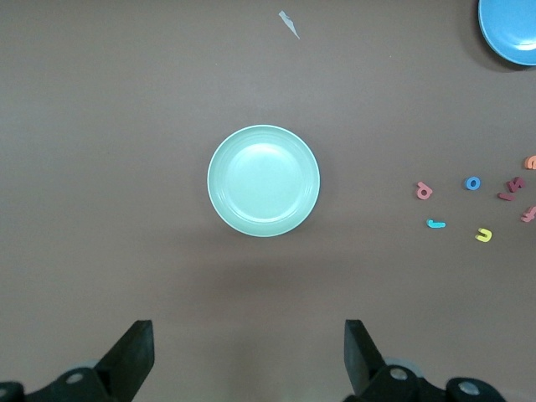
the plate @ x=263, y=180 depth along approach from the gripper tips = 0.433 metres
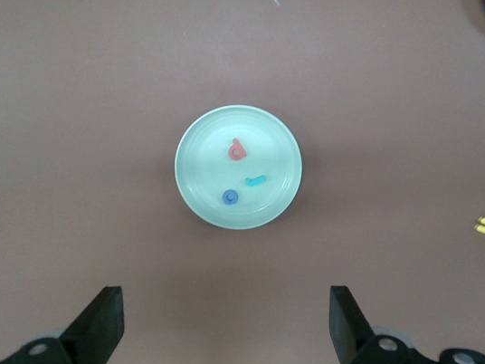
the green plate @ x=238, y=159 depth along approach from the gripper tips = 0.403 metres
